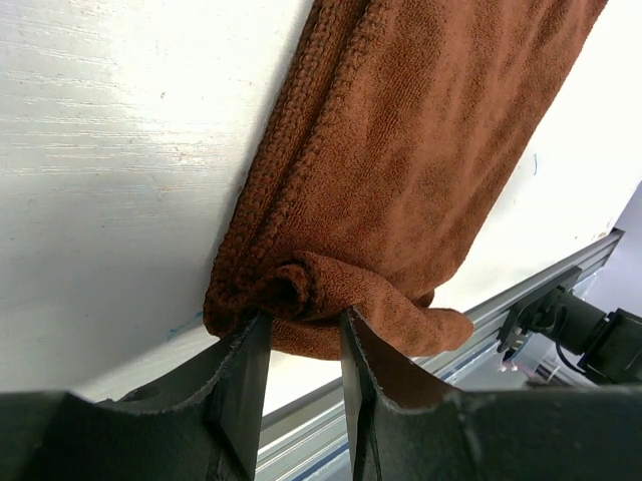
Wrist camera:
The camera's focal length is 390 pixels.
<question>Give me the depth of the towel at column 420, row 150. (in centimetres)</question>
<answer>15.5</answer>
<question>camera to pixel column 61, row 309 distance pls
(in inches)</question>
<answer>4.3</answer>
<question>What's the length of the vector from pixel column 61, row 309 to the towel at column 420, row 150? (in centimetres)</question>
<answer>13.3</answer>
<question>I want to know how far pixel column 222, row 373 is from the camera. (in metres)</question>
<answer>0.082</answer>
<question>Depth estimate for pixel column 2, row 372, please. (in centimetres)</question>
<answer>10.6</answer>
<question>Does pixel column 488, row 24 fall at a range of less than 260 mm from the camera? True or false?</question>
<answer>true</answer>
